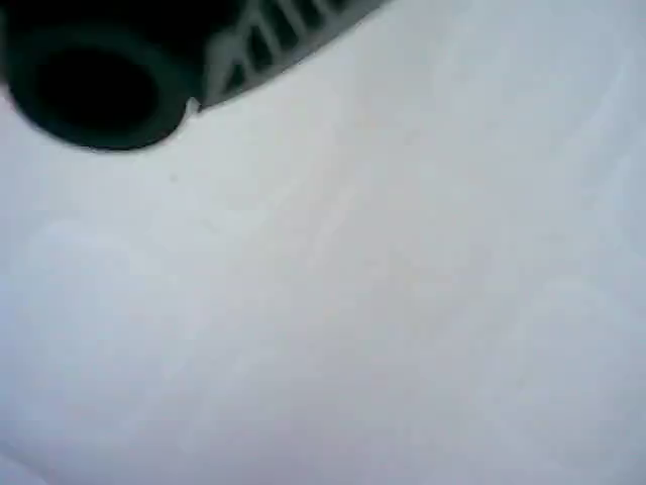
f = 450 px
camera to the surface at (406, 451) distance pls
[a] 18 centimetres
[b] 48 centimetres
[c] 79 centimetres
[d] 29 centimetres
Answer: [d] 29 centimetres
